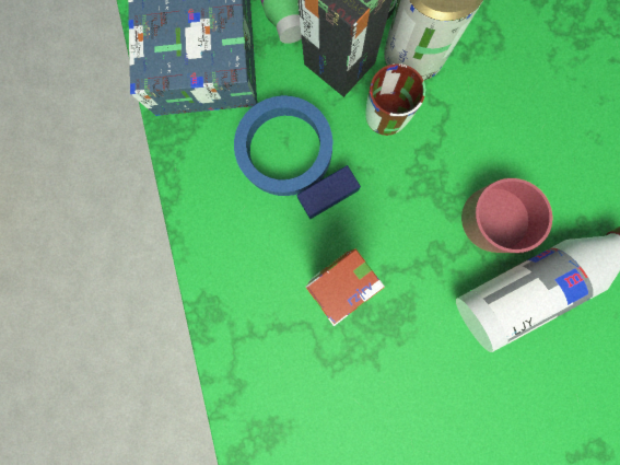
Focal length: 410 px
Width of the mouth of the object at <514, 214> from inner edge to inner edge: 0.063 m
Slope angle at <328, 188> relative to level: 0°
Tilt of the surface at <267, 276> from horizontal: 0°
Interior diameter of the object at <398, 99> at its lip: 0.046 m
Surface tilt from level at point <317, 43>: 90°
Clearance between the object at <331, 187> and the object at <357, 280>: 0.048 m
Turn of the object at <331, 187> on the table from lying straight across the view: 31°
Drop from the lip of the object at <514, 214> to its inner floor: 0.038 m
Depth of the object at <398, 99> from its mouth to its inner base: 0.059 m
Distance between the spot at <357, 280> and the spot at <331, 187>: 0.129 m
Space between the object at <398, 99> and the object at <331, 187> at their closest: 0.051 m
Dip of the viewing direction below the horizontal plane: 86°
